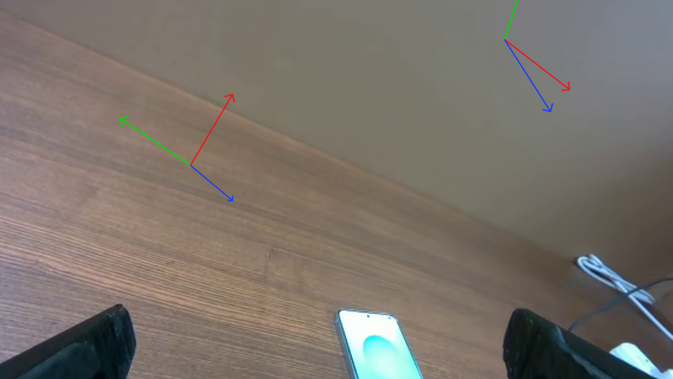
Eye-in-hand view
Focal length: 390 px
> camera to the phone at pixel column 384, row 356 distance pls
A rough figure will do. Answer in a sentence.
The phone at pixel column 384, row 356 sits 13 in from the camera.
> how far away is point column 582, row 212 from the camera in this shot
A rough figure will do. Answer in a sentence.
In this image, the depth of point column 582, row 212 is roughly 31 in.
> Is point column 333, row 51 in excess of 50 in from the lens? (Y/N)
N
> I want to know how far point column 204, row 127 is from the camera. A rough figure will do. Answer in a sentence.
Judging by eye, point column 204, row 127 is 20 in from the camera.
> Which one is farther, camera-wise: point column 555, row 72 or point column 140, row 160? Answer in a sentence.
Of point column 555, row 72 and point column 140, row 160, the more remote from the camera is point column 555, row 72.
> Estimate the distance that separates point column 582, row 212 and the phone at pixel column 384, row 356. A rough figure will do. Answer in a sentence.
The distance of point column 582, row 212 from the phone at pixel column 384, row 356 is about 25 in.
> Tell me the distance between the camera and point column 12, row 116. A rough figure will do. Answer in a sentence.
The estimated depth of point column 12, row 116 from the camera is 14 in.
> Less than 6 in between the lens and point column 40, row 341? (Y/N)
N
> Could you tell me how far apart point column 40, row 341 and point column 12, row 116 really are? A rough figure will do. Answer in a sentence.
In the real scene, point column 40, row 341 and point column 12, row 116 are separated by 9 in, point to point.
